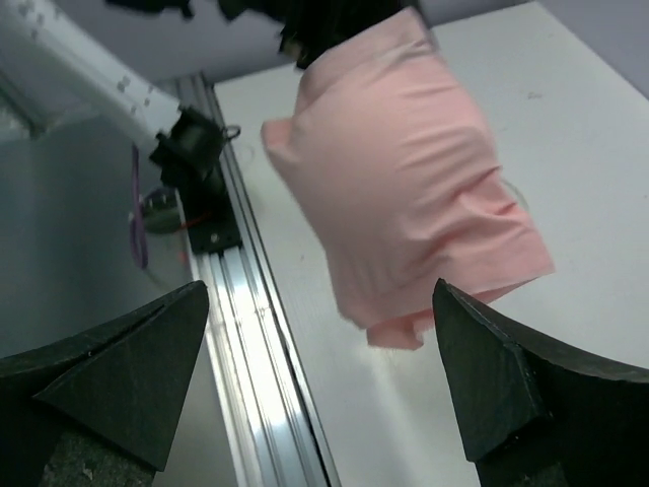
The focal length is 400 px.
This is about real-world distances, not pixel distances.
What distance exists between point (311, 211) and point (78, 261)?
47.0cm

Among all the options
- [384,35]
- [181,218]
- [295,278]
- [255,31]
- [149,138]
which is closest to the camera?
[384,35]

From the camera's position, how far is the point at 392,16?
21.2 centimetres

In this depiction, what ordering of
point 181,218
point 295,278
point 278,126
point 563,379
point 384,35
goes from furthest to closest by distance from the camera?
point 181,218
point 295,278
point 278,126
point 384,35
point 563,379

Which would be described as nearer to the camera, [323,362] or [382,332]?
[382,332]

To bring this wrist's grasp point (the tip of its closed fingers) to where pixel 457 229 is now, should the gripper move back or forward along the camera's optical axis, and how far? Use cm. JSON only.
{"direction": "forward", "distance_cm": 5.2}

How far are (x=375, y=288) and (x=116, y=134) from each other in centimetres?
62.6

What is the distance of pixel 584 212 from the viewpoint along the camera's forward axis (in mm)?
568

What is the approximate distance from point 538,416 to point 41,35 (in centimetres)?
52.5

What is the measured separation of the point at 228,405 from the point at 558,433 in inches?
17.88

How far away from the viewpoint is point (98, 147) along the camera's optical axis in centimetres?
66.5

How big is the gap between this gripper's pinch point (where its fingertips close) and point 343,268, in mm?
110

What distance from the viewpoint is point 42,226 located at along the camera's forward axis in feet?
1.947

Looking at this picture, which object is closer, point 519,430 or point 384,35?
point 519,430

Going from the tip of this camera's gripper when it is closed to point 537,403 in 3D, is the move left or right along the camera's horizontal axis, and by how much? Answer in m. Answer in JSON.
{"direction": "right", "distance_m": 0.043}

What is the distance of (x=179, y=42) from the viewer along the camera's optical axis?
695mm

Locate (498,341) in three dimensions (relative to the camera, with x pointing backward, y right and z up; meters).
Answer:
(-0.090, 0.038, -0.023)

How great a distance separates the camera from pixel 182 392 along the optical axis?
12.5 centimetres

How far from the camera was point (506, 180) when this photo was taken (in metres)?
0.602

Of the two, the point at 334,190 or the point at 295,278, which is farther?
the point at 295,278

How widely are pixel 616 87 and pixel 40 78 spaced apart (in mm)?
980

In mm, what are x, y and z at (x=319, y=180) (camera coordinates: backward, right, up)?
(-231, -7, 35)

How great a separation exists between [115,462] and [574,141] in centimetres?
73.0

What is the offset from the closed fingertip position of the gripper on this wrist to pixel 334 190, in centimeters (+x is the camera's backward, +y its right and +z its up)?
(-7.7, 0.6, 4.7)

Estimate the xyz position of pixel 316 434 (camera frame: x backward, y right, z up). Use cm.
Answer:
(-44.3, -1.8, -21.6)

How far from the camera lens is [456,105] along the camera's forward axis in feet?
0.666

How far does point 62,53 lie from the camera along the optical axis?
0.409 meters
